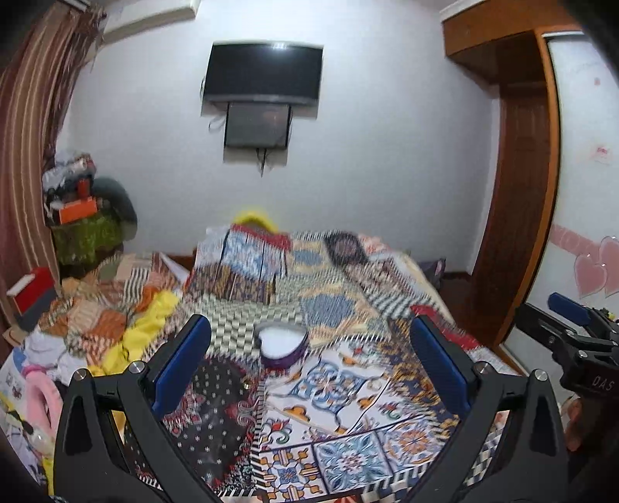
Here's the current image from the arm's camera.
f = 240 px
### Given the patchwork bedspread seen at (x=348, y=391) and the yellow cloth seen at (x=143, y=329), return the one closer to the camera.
Comparing the patchwork bedspread seen at (x=348, y=391) and the yellow cloth seen at (x=143, y=329), the smaller distance from the camera belongs to the patchwork bedspread.

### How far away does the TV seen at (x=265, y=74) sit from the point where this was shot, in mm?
The scene depth at the TV seen at (x=265, y=74) is 1165 mm.

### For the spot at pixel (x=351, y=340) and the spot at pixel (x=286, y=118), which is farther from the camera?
Between the spot at pixel (x=351, y=340) and the spot at pixel (x=286, y=118), the greater distance from the camera belongs to the spot at pixel (x=286, y=118).

